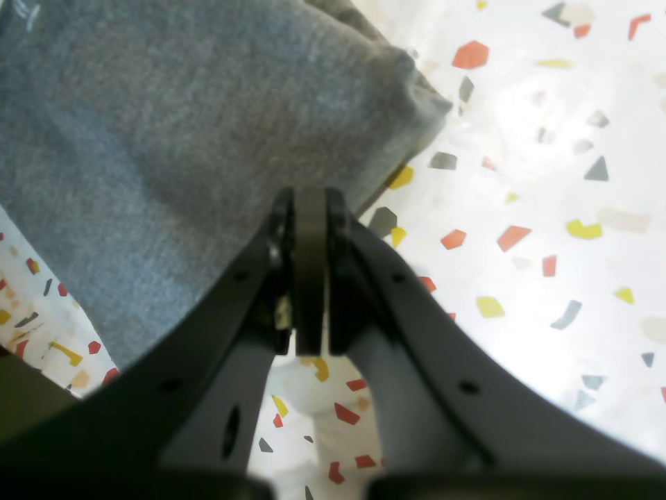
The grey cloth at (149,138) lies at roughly 19.2 cm from the camera.
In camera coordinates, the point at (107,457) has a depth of 4.5 cm.
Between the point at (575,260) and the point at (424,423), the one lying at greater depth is the point at (575,260).
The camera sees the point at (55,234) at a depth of 21.8 cm.
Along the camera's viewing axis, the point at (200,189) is 18.9 cm out.
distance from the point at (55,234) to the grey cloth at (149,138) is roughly 8.9 cm
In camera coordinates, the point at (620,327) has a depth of 15.9 cm.
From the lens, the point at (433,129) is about 16.8 cm away.
